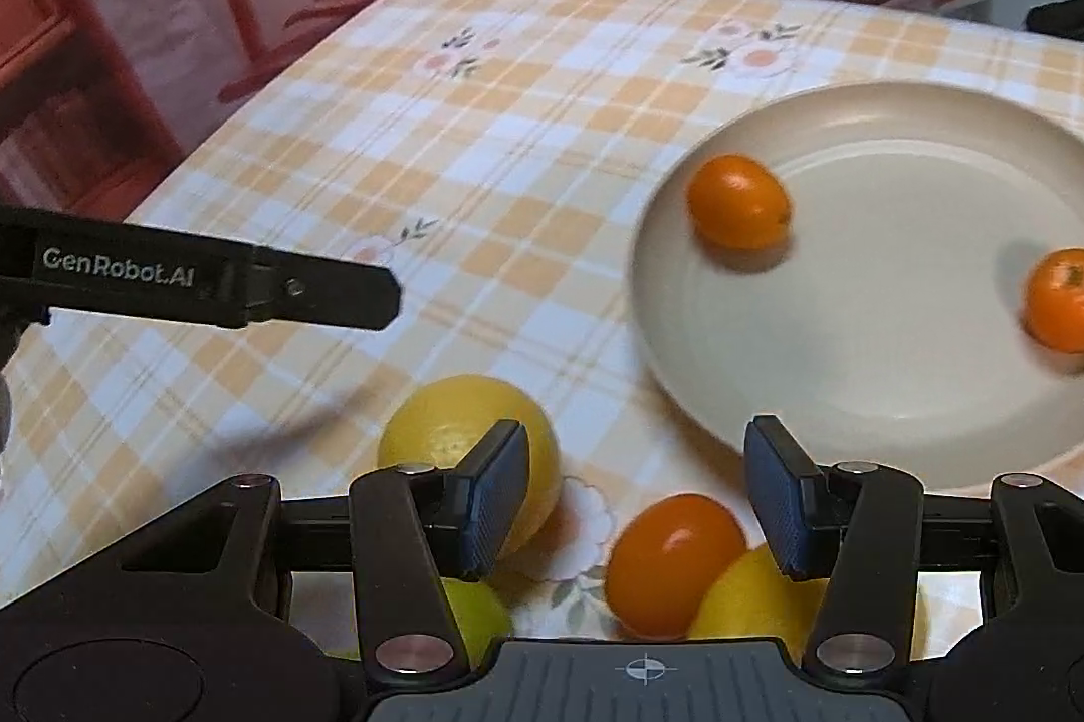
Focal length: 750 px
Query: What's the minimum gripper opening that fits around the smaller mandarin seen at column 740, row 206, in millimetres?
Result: That'd be about 40 millimetres.
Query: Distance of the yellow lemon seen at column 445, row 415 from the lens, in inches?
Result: Estimated at 8 inches.
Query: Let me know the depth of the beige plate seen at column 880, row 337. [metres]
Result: Depth: 0.25 metres.
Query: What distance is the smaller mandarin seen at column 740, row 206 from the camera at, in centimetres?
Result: Depth: 27 centimetres.
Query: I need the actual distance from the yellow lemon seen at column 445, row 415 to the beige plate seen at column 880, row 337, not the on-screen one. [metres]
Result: roughly 0.15 metres
